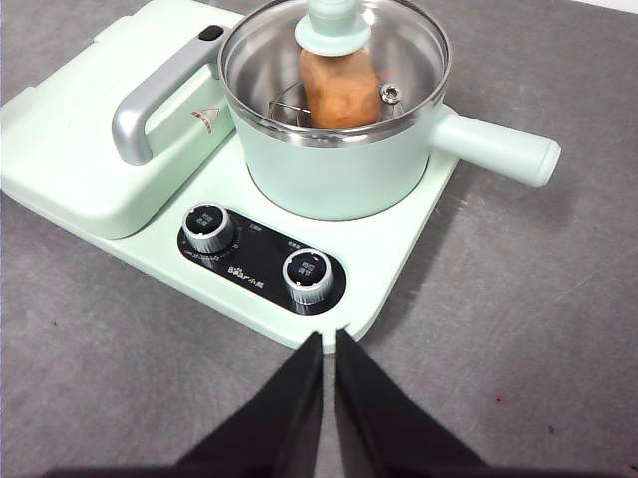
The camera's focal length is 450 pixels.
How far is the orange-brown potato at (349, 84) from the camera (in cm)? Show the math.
Actual span ≈ 5.1 cm
Edge pixels: (306, 92), (376, 80)
Span in the image = sqrt((376 - 306)^2 + (92 - 80)^2) = 71 px
Depth = focal length * actual span / span in the image = 450 * 5.1 / 71 = 32.3 cm
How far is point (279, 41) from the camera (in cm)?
34.2
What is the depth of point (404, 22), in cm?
32.6
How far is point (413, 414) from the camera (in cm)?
8.0
